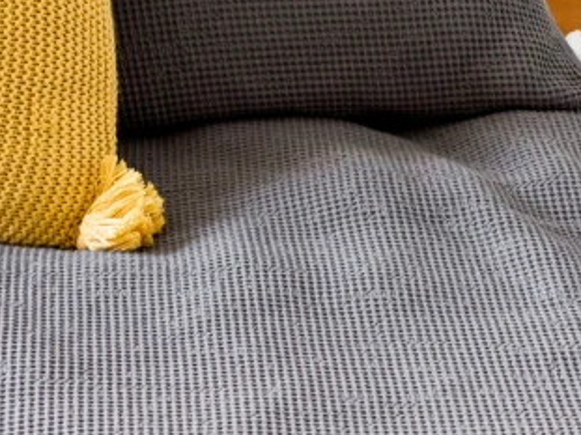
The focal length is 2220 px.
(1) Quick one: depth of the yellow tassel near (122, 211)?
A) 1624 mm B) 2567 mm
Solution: A) 1624 mm
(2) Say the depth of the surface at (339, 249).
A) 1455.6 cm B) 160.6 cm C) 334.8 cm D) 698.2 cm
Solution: B) 160.6 cm
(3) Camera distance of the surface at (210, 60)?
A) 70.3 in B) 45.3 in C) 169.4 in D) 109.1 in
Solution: A) 70.3 in
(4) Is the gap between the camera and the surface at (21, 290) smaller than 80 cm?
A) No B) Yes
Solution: A) No
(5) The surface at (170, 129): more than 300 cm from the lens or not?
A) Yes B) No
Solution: B) No
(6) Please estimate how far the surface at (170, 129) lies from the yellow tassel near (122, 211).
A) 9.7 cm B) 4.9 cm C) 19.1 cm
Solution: C) 19.1 cm
